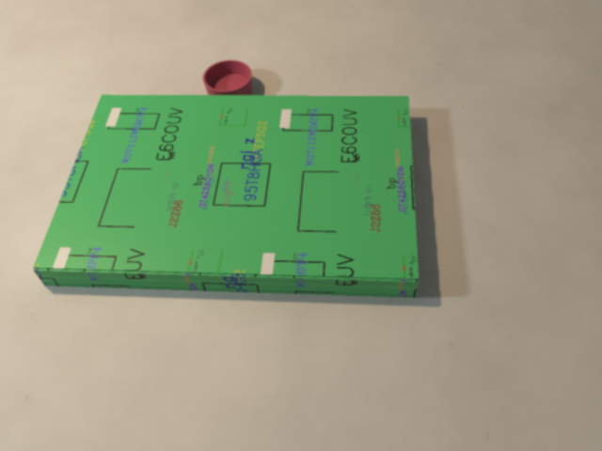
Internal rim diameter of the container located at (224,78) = 2.8 cm
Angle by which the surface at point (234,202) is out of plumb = 90 degrees
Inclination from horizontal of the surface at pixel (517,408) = 0 degrees
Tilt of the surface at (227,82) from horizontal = 0 degrees
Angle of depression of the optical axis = 53 degrees
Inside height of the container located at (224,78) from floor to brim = 0.9 cm
